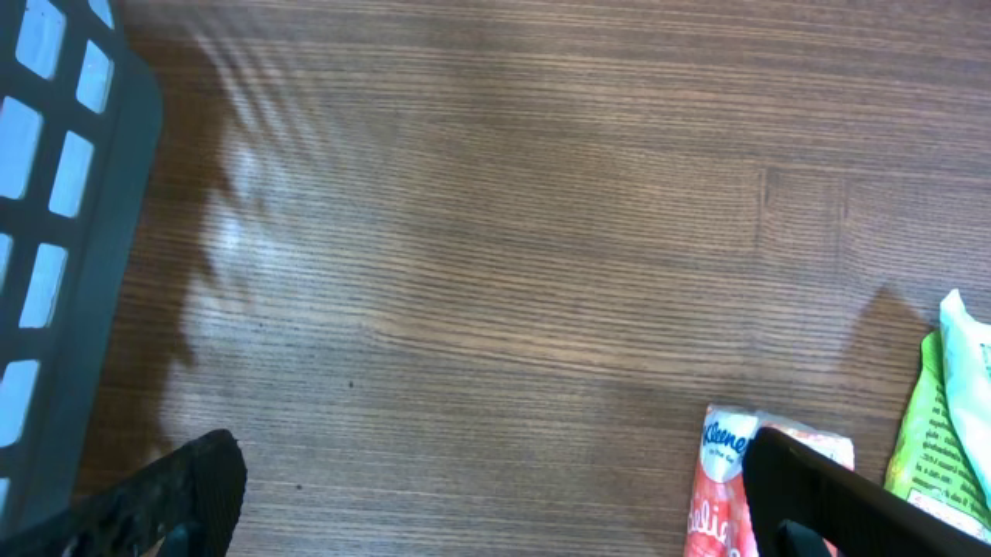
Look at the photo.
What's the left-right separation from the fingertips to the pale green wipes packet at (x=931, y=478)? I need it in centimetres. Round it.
17 centimetres to the right.
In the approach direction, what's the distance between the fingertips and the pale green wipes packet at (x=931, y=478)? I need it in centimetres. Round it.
7 centimetres.
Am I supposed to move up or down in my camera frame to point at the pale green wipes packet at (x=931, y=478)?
Down.
